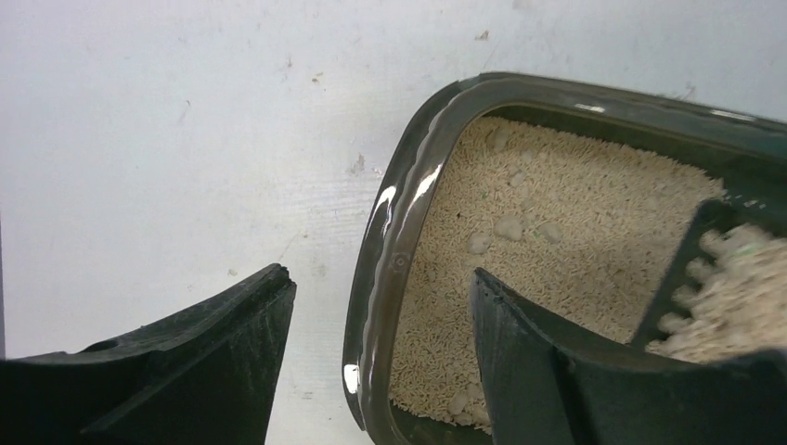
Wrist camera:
Does the black slotted scoop at (719, 217) come after or before the image centre in a right-to-left scan? before
To drag the black slotted scoop at (719, 217) away from the centre of the photo, which way should it be pulled, left or right? right
